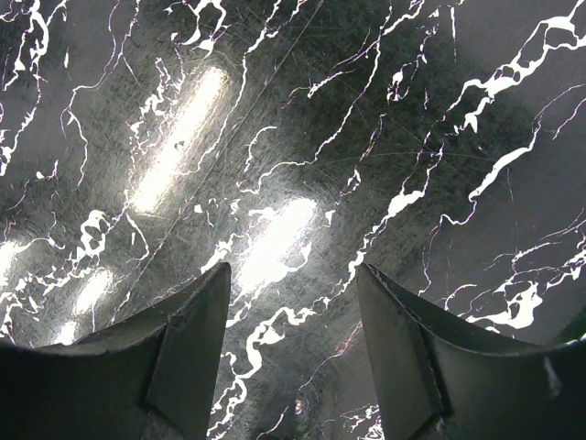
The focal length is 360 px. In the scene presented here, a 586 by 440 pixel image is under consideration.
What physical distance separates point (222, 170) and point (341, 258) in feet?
0.37

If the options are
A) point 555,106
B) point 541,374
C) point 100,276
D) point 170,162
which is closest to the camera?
point 541,374

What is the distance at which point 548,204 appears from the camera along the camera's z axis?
247mm

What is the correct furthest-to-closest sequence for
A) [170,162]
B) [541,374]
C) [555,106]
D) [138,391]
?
[170,162], [555,106], [138,391], [541,374]

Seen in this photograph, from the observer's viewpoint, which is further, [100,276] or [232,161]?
[100,276]

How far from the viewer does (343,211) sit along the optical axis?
0.878 feet

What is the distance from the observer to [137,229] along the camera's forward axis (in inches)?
11.59

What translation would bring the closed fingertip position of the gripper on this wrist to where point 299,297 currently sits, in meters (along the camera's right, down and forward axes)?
(0.004, 0.041, 0.144)

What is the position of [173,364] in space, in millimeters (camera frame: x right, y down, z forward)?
(-28, 32, 81)

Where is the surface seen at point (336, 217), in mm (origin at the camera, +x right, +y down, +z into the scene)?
(30, -5, 270)

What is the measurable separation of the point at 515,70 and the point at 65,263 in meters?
0.38

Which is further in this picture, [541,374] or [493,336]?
[493,336]

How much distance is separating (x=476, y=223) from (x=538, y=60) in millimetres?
110

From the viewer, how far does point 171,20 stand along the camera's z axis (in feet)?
0.80

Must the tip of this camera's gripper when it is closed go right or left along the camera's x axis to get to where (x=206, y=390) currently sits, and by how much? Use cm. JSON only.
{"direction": "left", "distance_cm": 2.6}

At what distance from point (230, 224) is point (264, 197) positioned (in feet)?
0.12

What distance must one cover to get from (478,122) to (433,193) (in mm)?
55

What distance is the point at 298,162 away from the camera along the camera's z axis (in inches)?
10.29

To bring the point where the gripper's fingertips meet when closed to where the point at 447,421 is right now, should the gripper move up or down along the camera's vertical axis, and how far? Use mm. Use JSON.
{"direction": "down", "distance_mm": 18}

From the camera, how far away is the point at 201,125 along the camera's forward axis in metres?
0.26

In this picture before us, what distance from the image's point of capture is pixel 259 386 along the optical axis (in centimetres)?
32.6

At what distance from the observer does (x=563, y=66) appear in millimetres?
222

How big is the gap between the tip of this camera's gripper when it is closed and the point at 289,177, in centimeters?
12.8

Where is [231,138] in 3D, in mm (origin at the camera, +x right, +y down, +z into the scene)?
(-48, -62, 262)

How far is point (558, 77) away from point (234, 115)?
0.697 feet

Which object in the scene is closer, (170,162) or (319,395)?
(170,162)

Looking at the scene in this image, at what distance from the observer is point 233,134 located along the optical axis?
26.1 centimetres
